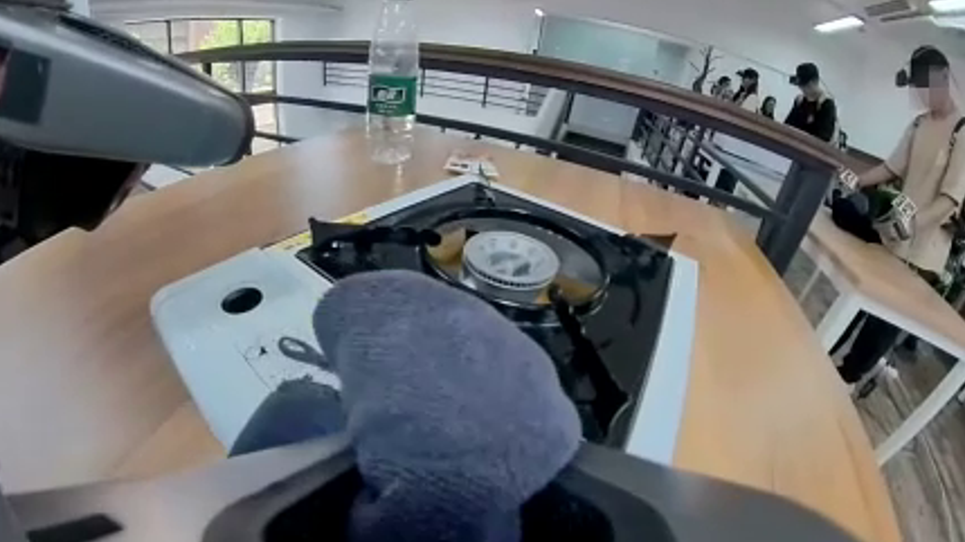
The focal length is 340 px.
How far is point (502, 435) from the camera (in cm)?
6.4
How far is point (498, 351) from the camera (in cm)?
8.1
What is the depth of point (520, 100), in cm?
530.1
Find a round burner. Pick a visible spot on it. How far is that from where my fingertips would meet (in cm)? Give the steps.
Where the fingertips would meet: at (429, 415), depth ≈ 10.7 cm
Round burner: at (516, 257), depth ≈ 24.5 cm
Forward = object depth - fingertip depth = 24.5 - 10.7 = 13.8 cm
Right of the fingertips ≈ 5.5 cm
Down from the fingertips ≈ -5.2 cm
Straight-line distance = sqrt(forward^2 + right^2 + down^2) = sqrt(13.8^2 + 5.5^2 + (-5.2)^2) = 15.7 cm
